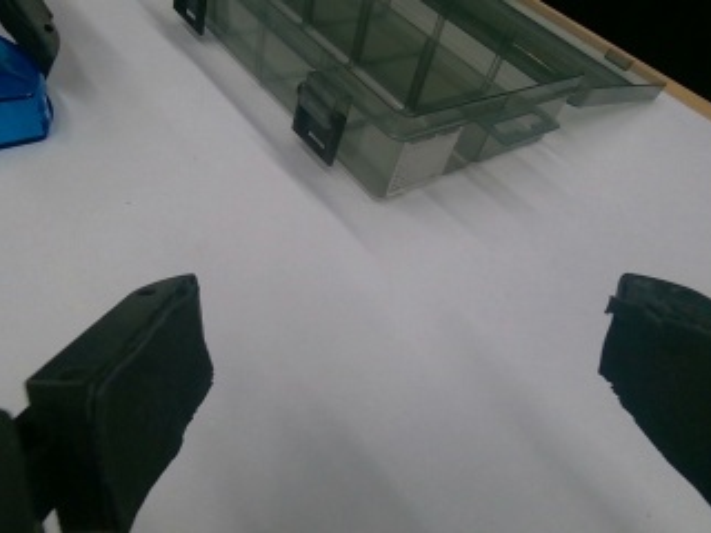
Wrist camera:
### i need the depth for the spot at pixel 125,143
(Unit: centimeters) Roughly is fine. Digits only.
20

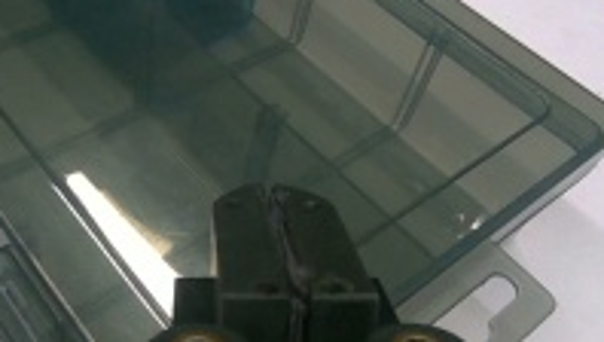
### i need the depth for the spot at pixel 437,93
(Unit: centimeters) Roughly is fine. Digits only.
20

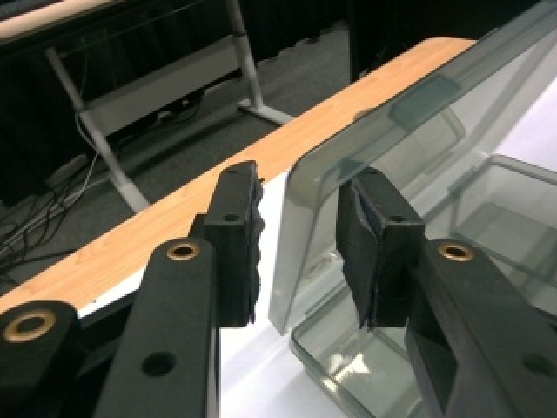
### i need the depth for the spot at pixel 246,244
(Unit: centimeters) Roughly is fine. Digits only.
8

